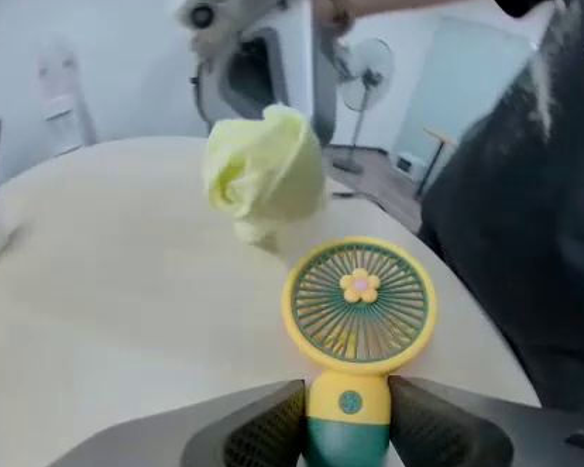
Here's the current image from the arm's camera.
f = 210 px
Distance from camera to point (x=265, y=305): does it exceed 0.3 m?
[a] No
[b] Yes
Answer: a
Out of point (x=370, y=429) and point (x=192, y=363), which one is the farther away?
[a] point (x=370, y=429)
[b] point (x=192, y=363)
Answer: b
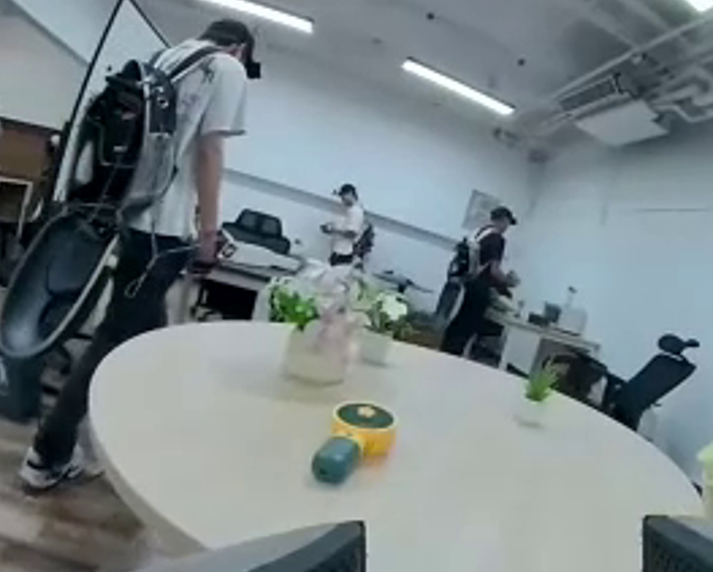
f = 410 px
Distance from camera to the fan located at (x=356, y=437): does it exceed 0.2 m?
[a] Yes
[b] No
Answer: a
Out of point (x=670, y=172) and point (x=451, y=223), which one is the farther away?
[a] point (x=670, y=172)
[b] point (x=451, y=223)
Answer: b
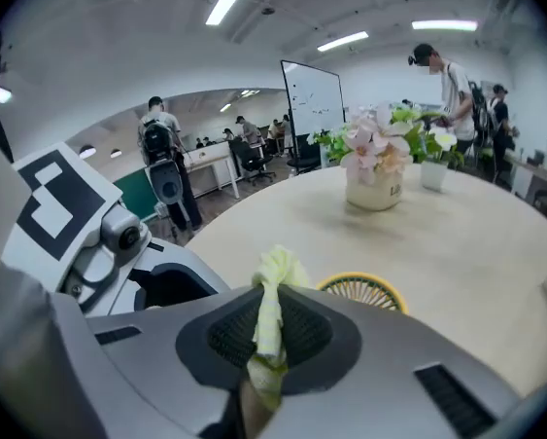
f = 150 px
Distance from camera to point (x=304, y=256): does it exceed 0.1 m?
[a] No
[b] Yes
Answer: b
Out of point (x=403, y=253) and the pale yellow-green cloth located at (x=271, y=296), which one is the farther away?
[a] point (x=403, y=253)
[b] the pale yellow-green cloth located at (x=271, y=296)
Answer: a
